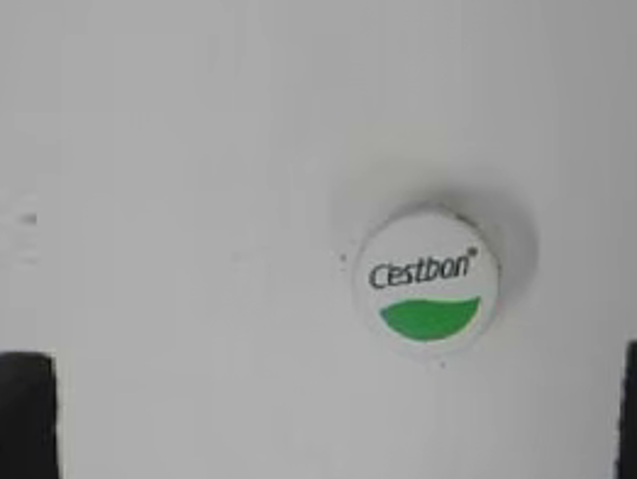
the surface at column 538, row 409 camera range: 261 millimetres
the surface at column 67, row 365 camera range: 272 millimetres
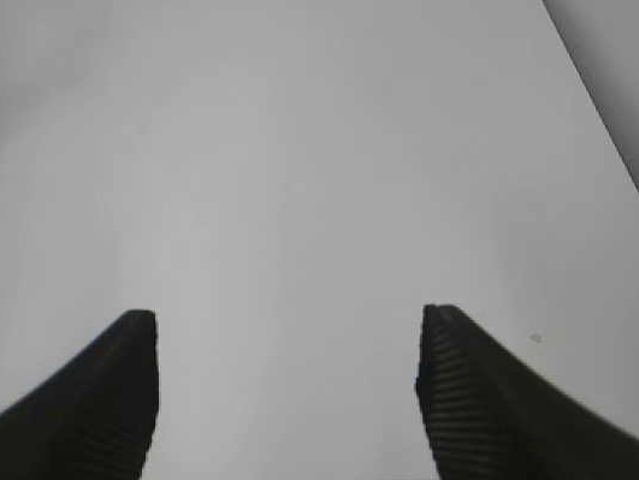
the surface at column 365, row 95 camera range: 508 millimetres
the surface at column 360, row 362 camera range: 365 millimetres
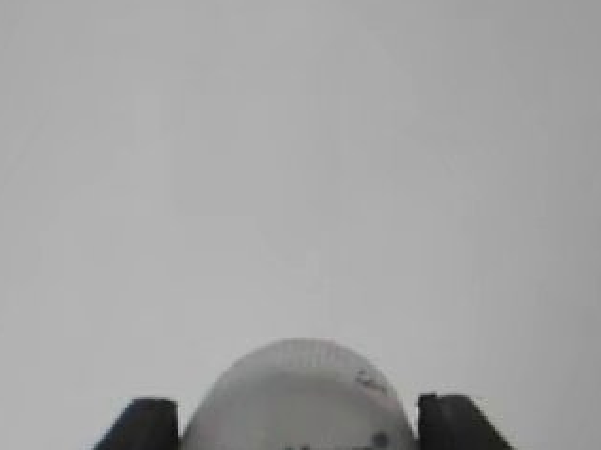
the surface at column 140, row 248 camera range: 237 millimetres
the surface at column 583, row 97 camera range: 221 millimetres
